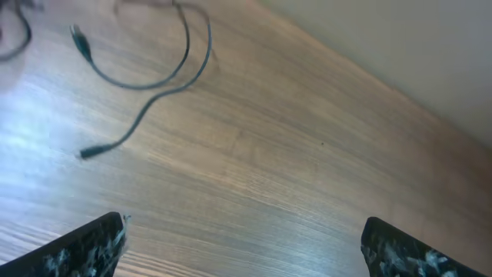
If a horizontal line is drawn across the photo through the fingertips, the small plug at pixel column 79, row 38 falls above it.
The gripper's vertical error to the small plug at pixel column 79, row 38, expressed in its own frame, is 4.7 cm up.
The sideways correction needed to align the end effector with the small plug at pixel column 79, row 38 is 24.0 cm left.
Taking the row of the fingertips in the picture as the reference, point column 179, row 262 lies below it.
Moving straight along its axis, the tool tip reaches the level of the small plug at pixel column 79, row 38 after 31.1 cm.
